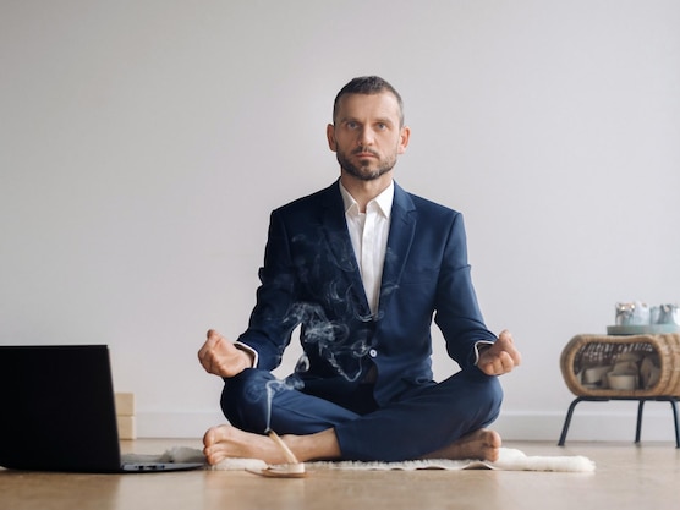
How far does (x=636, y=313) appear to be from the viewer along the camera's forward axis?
3.91m

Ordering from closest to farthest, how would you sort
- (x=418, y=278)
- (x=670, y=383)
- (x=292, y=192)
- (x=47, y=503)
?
1. (x=47, y=503)
2. (x=418, y=278)
3. (x=670, y=383)
4. (x=292, y=192)

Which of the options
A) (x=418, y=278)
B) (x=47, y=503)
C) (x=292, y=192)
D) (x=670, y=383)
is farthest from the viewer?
(x=292, y=192)

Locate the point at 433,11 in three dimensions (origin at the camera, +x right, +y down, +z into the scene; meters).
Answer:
(0.38, -0.99, 4.43)

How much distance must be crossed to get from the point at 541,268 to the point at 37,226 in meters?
2.05

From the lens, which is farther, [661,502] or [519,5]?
[519,5]

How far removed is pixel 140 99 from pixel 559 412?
2.10 metres

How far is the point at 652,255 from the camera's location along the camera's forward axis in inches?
170

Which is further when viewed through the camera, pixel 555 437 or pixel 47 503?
pixel 555 437

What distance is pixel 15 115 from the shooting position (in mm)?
4551

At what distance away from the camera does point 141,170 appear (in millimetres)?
4464

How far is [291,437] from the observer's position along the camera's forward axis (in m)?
2.47

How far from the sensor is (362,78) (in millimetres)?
2736

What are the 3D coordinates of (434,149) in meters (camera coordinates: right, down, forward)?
(0.38, -0.42, 4.40)

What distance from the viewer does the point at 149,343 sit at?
4.38 metres

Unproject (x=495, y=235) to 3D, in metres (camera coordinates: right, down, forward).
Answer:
(0.62, -0.08, 4.37)

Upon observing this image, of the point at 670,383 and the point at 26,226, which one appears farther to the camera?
the point at 26,226

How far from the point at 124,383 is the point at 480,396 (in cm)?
226

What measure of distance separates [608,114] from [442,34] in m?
0.74

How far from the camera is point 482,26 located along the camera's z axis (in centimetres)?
442

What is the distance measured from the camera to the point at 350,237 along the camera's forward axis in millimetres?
2685

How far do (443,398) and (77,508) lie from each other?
108cm

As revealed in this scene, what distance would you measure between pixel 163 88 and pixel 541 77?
1538 millimetres
